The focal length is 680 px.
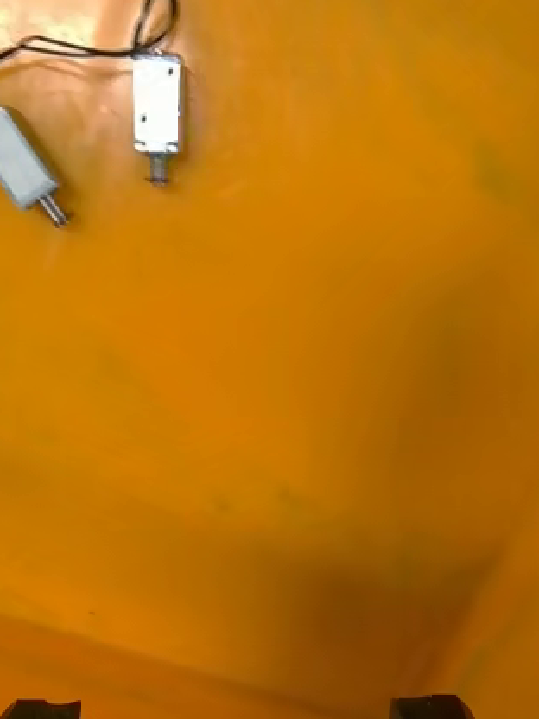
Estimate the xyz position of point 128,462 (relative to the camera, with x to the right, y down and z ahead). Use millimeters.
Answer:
(-40, 29, 189)

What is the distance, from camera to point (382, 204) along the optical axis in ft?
0.57

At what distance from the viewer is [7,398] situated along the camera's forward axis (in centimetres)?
18.3

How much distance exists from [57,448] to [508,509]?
0.429ft

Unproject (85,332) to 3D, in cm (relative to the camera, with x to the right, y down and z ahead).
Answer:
(-4.9, -0.7, 17.9)

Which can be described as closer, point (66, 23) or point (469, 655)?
point (66, 23)

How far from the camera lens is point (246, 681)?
8.30 inches

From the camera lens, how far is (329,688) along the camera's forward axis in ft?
0.70

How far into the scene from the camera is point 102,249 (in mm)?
173

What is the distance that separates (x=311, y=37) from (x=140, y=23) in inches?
1.56

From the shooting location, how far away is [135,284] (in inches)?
6.92

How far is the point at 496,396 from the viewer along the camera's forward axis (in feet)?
0.62

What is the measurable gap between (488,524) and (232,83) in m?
0.14

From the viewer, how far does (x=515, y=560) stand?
20.0 centimetres

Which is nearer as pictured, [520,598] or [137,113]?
[137,113]

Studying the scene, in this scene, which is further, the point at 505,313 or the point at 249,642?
the point at 249,642

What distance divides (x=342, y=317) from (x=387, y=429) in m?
0.04
